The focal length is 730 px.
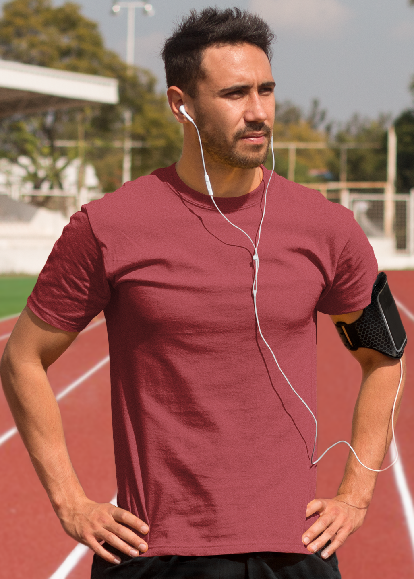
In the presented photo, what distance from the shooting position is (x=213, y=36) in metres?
1.79

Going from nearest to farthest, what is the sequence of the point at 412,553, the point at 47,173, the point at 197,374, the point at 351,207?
the point at 197,374 < the point at 412,553 < the point at 351,207 < the point at 47,173

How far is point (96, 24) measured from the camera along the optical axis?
33.5 m

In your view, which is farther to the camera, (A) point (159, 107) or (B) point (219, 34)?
(A) point (159, 107)

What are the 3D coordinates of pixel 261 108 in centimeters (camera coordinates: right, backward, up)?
(13, -174, 43)

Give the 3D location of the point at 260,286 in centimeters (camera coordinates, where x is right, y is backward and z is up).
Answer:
(13, -171, 1)

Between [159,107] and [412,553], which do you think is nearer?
[412,553]

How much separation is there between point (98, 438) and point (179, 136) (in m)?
28.9

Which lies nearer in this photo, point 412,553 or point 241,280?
point 241,280

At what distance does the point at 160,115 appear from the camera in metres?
33.4

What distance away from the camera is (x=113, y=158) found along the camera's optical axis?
74375 millimetres

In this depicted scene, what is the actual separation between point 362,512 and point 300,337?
19.8 inches

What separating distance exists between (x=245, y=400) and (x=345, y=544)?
3409 mm

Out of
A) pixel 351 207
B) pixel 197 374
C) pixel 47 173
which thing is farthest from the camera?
pixel 47 173

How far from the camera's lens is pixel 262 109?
174 centimetres

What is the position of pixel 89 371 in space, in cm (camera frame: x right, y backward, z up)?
(-152, -938, -105)

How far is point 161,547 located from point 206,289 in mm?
598

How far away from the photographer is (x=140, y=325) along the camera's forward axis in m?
1.71

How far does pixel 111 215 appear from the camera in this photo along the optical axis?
5.65 ft

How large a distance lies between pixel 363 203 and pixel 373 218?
38.1 inches

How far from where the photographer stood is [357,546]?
4.62 m

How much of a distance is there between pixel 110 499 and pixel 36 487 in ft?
2.33

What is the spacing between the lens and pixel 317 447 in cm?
617
